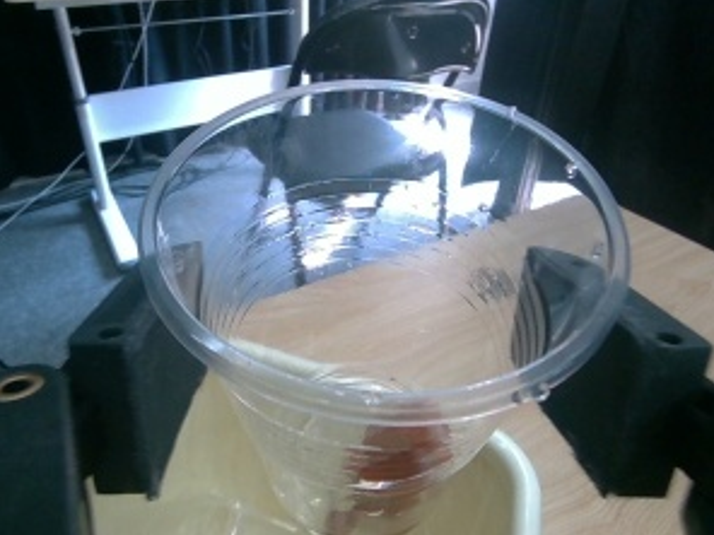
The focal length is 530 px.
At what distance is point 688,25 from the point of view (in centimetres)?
127.9

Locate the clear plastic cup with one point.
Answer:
(382, 302)

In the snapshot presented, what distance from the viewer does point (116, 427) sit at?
72mm

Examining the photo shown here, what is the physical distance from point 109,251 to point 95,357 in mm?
1640

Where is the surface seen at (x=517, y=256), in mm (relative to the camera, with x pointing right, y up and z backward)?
(35, 2, -119)

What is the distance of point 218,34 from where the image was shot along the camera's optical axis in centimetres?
186.5

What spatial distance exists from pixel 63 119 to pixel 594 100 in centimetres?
171.2

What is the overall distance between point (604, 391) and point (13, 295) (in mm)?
1601

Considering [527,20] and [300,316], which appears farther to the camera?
[527,20]

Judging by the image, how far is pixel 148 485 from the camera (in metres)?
0.08

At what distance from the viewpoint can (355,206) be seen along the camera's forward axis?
148 millimetres

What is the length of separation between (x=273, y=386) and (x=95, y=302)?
57.68 inches

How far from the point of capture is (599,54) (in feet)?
4.72

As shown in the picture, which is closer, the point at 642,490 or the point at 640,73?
the point at 642,490

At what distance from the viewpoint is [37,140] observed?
1753 mm

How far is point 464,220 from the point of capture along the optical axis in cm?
13.8

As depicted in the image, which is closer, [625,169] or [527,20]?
[527,20]

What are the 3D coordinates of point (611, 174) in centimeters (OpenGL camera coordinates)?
(72.6, 26.7, -156.2)
